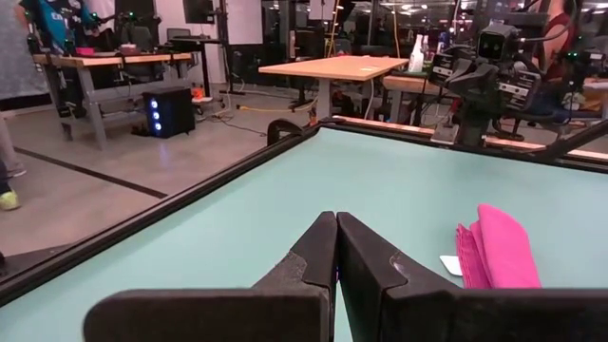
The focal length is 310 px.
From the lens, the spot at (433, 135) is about 796mm away.
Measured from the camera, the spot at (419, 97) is 2218mm away.
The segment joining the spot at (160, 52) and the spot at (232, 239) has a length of 2965mm.
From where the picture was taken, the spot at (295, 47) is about 3408mm away.
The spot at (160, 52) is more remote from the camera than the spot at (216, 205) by 2333mm.
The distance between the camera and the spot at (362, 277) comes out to 72mm.
